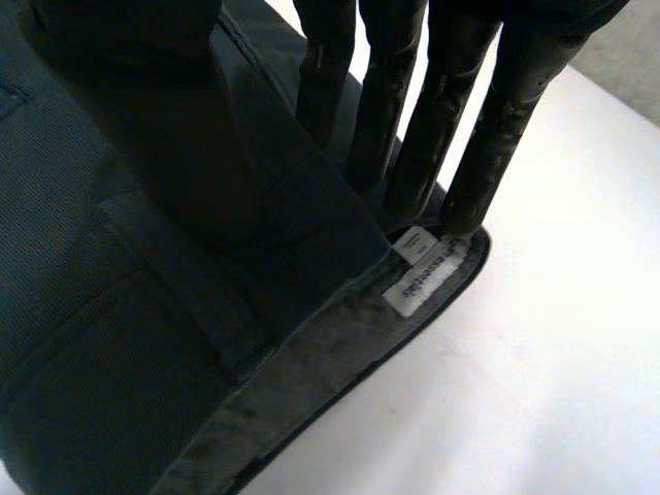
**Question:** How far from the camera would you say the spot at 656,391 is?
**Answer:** The camera is 25.3 centimetres from the spot at 656,391.

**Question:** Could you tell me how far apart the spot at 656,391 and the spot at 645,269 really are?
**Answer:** Estimated: 11.6 centimetres.

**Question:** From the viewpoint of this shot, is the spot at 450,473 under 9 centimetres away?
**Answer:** nope

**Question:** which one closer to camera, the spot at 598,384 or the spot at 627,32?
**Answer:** The closer one is the spot at 598,384.

